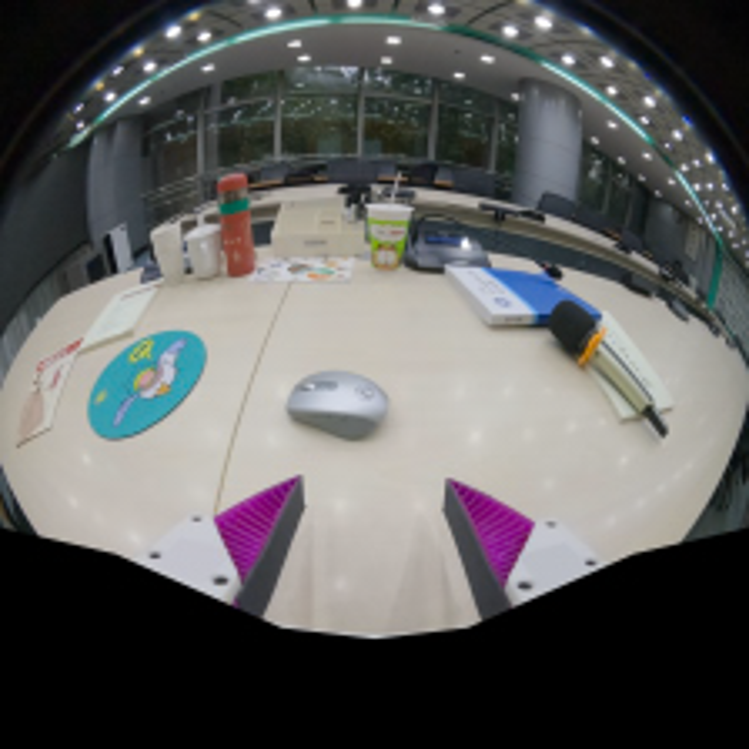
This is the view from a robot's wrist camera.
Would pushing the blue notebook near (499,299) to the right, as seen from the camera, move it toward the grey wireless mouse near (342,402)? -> no
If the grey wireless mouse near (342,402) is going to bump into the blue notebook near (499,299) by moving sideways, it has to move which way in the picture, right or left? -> right
